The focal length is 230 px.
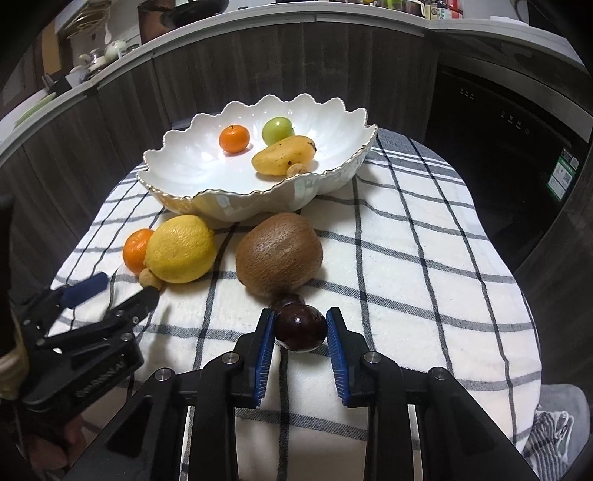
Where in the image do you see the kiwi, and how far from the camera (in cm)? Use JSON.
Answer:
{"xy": [279, 254], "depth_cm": 14.2}

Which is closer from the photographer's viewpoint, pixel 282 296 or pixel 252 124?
pixel 282 296

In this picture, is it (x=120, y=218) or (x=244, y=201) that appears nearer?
(x=244, y=201)

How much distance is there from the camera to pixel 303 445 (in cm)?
10.1

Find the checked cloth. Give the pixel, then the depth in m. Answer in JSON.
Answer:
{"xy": [426, 281], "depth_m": 0.169}

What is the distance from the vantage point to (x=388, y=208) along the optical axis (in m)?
0.23

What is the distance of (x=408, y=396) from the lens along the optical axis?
60mm

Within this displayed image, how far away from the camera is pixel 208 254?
16.4cm

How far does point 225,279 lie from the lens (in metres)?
0.18

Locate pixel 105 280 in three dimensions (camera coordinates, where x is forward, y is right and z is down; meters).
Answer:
(0.155, -0.182, 0.024)

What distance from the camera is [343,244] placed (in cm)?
20.0

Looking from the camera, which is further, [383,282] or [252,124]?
[252,124]

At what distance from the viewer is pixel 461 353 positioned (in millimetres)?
127

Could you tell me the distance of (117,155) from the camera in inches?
30.79

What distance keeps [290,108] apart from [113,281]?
349 millimetres

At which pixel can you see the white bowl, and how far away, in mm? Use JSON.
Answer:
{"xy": [178, 174], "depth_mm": 262}

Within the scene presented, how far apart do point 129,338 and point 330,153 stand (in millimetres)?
290

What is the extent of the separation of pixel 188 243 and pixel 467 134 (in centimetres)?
66.7

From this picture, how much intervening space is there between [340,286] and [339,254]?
1.26 inches

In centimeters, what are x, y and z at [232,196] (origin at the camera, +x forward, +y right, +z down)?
(15.3, -4.8, -4.1)
